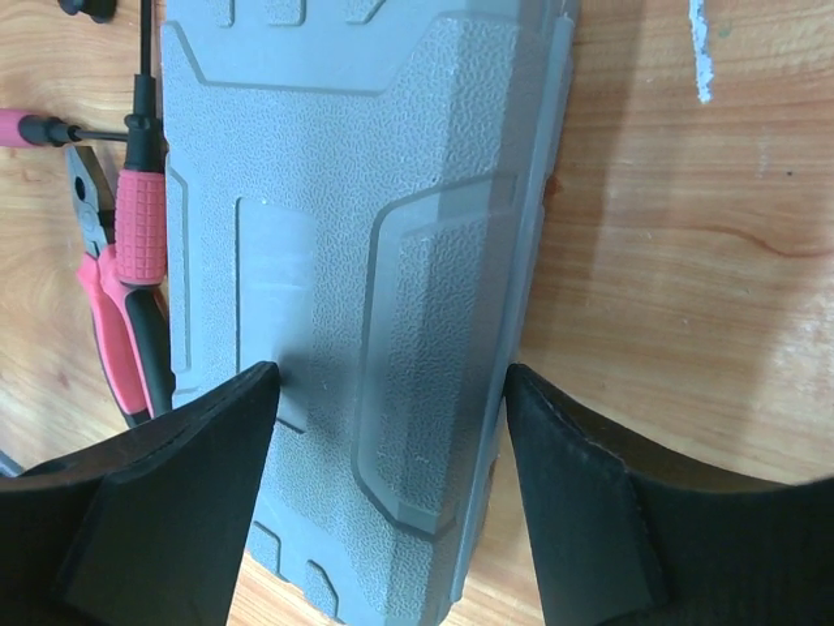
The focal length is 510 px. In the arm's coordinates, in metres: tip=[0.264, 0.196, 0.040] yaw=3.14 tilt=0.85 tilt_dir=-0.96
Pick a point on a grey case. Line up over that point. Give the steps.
Grey case: pixel (362, 144)
Spot straight below the gripper: (391, 376)
Offset right in the image ≈ 0.008 m (as if seen from straight overhead; perspective puts the point's pixel left of the landing spot)
Offset up in the image ≈ 0.063 m
Image right, in the arm's axes = (cos(yaw), sin(yaw)) = (cos(3.14), sin(3.14)) = (-1.000, 0.002)
Image up, in the arm's axes = (-sin(yaw), cos(yaw)) = (-0.002, -1.000)
Move = offset right × image right + offset up × image up = 0.008 × (-1.000, 0.002) + 0.063 × (-0.002, -1.000) = (-0.008, -0.063) m
Goal = tip + move = (0.264, 0.196) + (-0.008, -0.063) = (0.256, 0.133) m
Length of the move = √((-0.008)² + (-0.063)²) = 0.064 m
Lined up already (within 0.02 m)? 0.064 ≥ 0.02, so no
